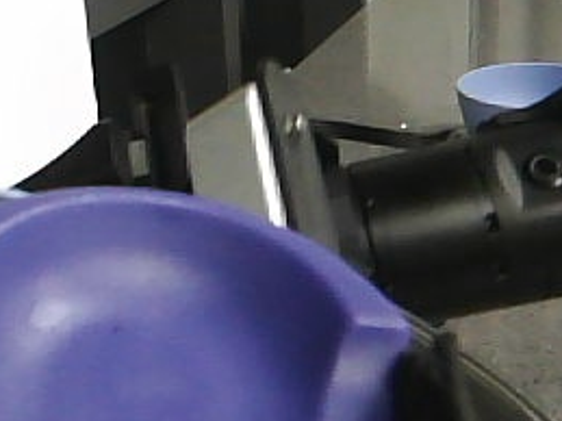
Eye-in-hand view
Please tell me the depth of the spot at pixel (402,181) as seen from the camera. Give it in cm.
Close to 34.6 centimetres.
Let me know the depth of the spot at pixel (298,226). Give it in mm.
Roughly 270 millimetres from the viewpoint.
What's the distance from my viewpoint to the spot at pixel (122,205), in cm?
Approximately 12.5 centimetres.
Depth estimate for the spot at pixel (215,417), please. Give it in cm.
11.3 centimetres.
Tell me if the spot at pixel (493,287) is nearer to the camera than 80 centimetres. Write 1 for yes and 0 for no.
1
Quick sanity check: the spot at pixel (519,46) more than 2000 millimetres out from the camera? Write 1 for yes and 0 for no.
0
